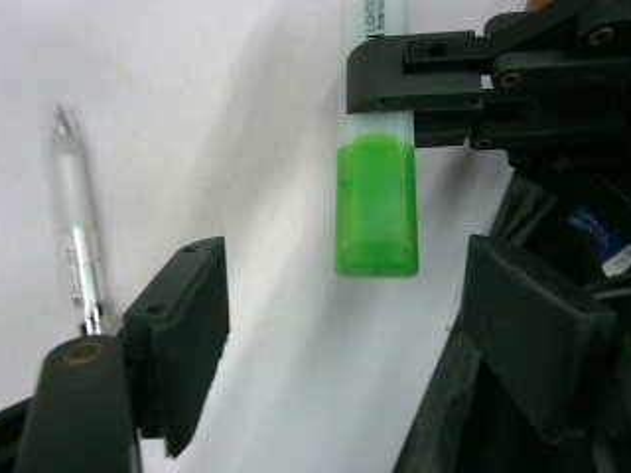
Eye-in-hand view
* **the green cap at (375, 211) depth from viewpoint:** 0.14 metres.
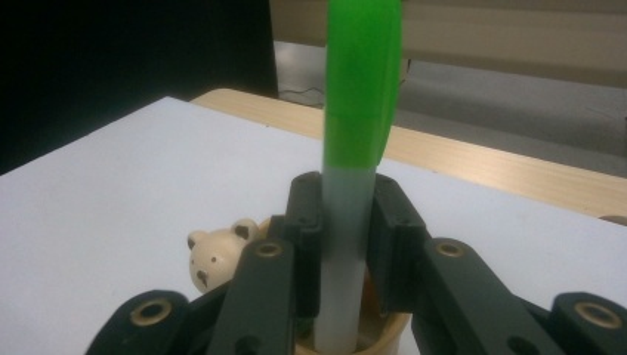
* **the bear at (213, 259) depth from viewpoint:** 0.09 metres.
